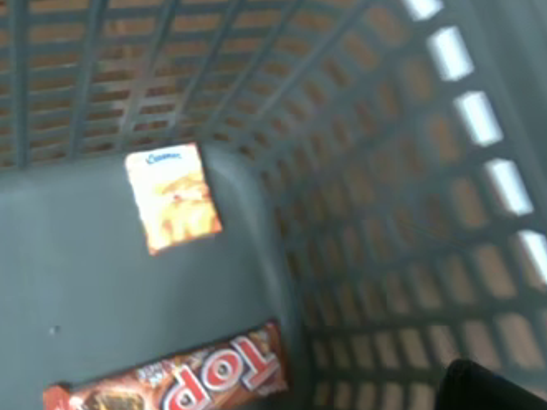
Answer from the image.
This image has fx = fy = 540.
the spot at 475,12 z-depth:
0.257 m.
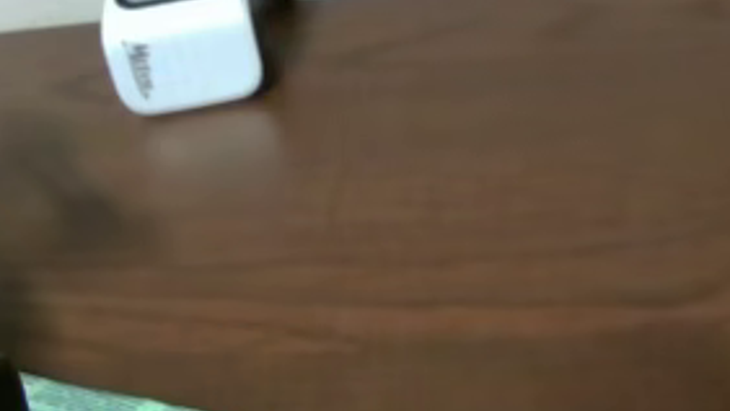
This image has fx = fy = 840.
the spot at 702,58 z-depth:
0.440 m.
